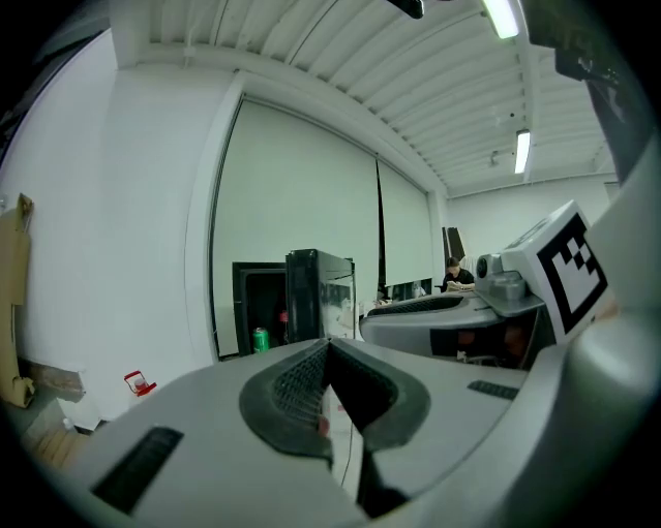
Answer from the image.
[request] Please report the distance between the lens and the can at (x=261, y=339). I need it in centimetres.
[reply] 56.6 cm
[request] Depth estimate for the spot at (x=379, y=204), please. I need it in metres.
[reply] 1.911 m
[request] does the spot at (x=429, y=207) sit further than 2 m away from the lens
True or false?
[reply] true
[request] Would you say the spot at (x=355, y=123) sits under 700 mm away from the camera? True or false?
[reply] false
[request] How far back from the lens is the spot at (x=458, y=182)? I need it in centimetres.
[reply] 285.6 cm
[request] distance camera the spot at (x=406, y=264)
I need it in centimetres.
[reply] 229.7 cm
